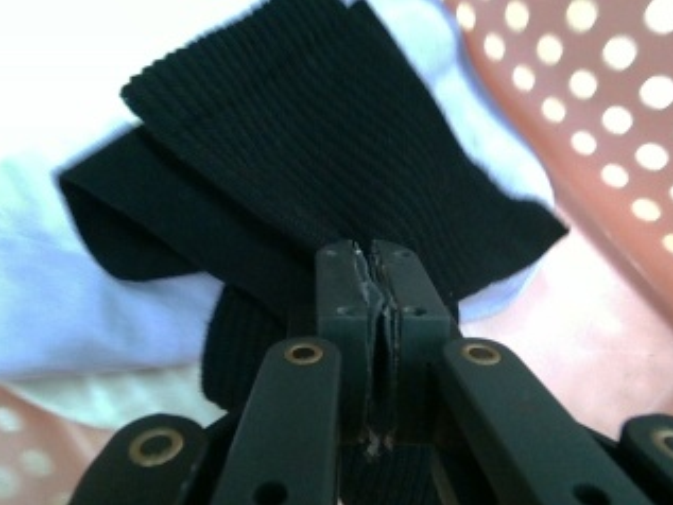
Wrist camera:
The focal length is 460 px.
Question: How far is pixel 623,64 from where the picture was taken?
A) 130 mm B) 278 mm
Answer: A) 130 mm

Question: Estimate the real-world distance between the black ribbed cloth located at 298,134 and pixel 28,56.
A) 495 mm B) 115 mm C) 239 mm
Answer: B) 115 mm

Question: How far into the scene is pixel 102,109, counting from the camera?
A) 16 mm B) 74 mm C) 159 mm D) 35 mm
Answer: C) 159 mm

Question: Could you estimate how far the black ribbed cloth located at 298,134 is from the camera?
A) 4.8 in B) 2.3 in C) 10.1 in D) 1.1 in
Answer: A) 4.8 in

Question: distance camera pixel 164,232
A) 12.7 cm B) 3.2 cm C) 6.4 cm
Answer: A) 12.7 cm

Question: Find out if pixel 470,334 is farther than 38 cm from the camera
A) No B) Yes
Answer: A) No

